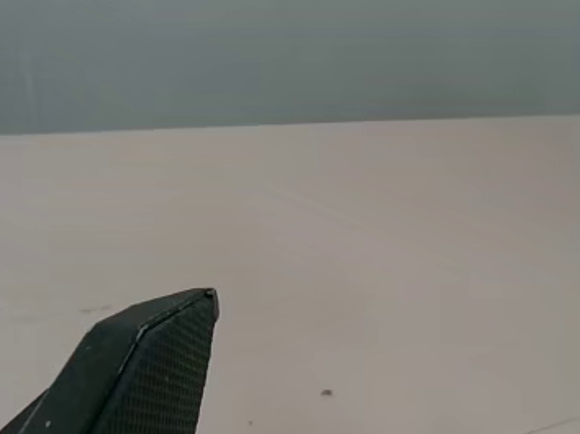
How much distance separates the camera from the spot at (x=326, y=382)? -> about 31.6 cm
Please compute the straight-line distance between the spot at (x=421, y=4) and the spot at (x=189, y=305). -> about 81.1 cm
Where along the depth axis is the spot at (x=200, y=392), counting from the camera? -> about 9.5 cm
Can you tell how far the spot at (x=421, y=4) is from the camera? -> about 82.9 cm
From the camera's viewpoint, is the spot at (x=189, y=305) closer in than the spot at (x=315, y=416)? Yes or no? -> yes
